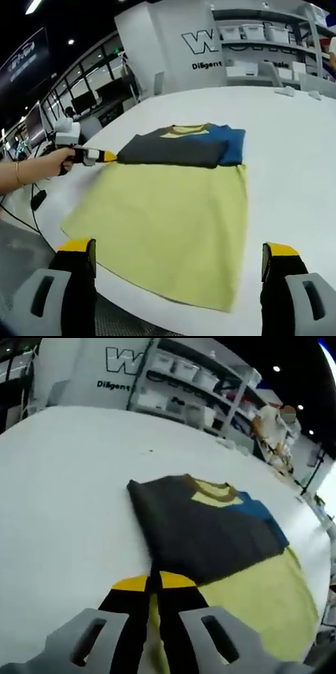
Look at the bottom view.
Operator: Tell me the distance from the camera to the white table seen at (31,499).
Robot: ~0.125 m.
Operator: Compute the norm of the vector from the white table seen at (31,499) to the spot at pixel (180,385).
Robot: ~2.796 m.
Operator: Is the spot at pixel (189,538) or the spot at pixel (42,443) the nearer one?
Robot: The spot at pixel (189,538).
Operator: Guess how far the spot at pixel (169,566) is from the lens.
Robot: ~0.131 m.
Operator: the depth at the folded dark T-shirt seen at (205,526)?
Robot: ~0.195 m.
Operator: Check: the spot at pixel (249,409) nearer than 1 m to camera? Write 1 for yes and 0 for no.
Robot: 0
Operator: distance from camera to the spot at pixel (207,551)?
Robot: ~0.163 m.
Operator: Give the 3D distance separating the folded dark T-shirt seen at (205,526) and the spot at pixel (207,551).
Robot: ~0.040 m.
